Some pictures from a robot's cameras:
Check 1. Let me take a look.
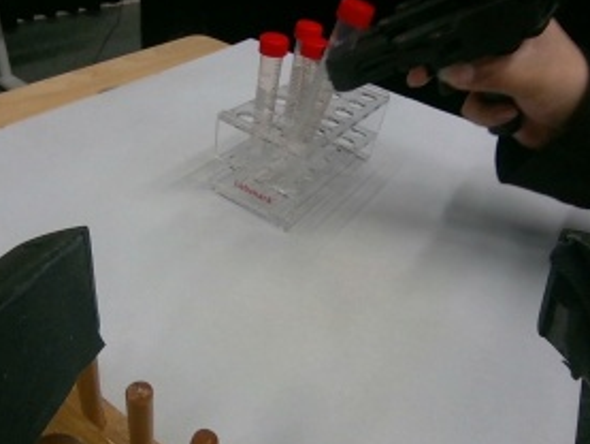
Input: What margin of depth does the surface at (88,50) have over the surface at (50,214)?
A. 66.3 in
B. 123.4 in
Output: A
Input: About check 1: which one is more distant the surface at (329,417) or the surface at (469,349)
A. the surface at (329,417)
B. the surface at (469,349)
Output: B
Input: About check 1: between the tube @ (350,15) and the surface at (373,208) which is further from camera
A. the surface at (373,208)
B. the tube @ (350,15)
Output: A
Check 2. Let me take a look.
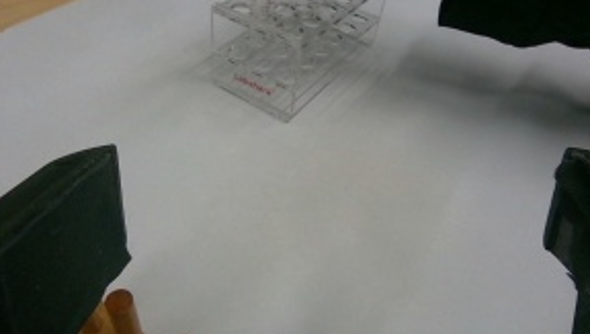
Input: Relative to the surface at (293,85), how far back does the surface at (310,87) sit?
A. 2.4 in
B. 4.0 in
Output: A
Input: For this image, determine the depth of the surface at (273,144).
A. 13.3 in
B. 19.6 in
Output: A
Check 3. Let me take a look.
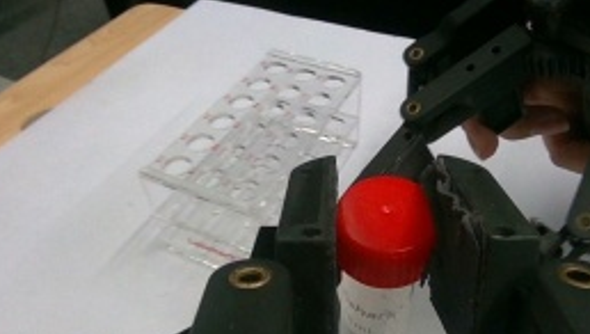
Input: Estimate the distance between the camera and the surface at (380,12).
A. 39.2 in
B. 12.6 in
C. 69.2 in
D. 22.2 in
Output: A
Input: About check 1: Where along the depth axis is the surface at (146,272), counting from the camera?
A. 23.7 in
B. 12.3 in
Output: B
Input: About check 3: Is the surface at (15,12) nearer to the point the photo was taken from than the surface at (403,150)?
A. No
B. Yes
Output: A
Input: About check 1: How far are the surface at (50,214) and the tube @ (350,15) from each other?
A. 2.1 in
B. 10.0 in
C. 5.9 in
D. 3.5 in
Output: B
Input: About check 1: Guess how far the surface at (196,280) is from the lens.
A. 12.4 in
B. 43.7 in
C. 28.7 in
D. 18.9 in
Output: A
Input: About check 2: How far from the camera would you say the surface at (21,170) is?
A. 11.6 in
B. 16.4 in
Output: A
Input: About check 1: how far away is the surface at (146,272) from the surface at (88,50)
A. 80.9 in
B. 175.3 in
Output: A
